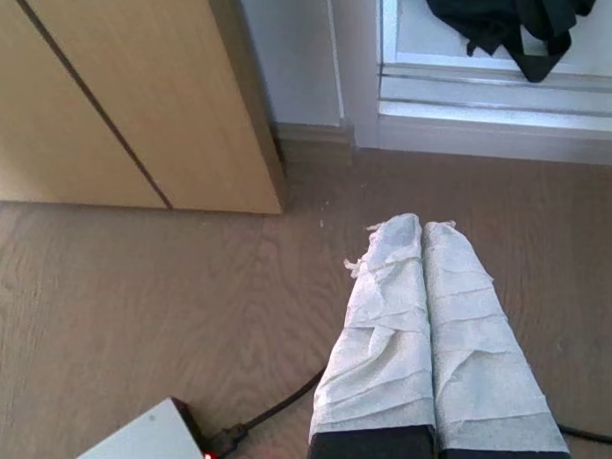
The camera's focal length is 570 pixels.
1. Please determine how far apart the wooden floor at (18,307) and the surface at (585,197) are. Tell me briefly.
They're about 78.5 centimetres apart.
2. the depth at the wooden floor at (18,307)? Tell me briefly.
That's 78.9 centimetres.
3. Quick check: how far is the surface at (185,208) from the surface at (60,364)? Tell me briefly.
Around 25.5 centimetres.
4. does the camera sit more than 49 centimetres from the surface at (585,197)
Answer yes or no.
yes
